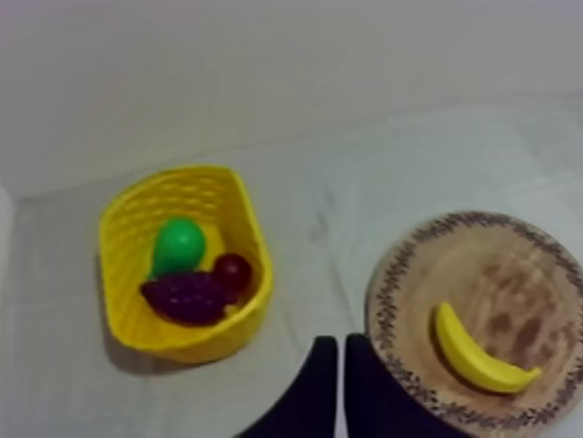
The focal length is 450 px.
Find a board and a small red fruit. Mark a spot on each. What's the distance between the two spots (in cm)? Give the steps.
Board: at (526, 281), depth ≈ 55.7 cm
Small red fruit: at (232, 274), depth ≈ 52.8 cm
Gap in the image plane ≈ 37.8 cm
Depth gap = 55.7 - 52.8 = 2.9 cm
Straight-line distance = sqrt(gap in the image plane^2 + depth gap^2) = sqrt(37.8^2 + 2.9^2) = 37.9 cm
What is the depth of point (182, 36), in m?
0.546
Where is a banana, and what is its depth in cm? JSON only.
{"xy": [477, 357], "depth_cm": 48.6}
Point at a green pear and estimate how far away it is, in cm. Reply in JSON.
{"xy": [177, 247], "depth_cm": 55.2}
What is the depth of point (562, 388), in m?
0.465
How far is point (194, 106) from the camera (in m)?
0.643
